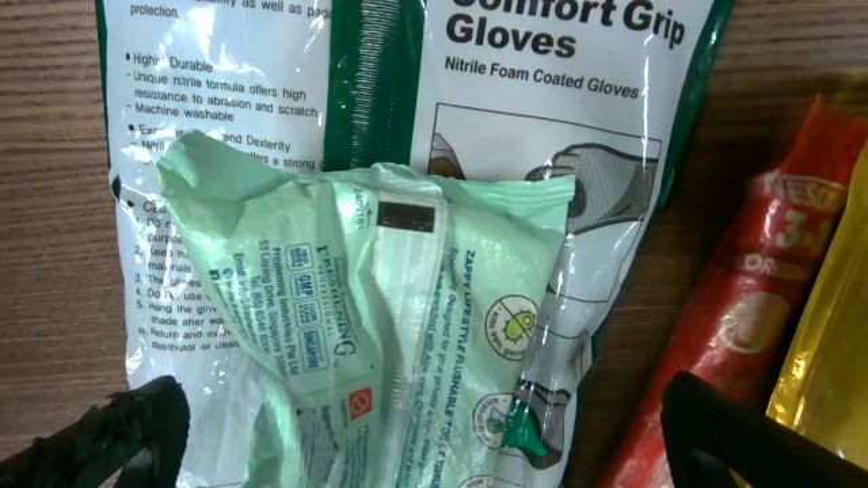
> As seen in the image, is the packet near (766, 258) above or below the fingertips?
above
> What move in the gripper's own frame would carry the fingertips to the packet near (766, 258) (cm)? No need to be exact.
right by 8 cm; up by 2 cm; forward by 3 cm
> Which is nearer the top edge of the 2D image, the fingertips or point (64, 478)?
the fingertips
